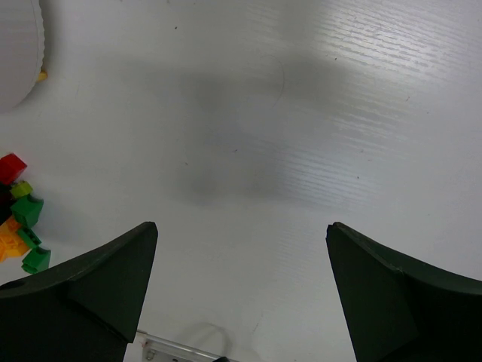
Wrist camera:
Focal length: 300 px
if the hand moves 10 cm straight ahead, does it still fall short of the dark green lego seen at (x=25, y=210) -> nope
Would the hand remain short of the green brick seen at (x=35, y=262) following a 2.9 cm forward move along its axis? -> yep
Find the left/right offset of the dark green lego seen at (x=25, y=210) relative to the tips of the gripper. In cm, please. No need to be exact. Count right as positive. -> -20
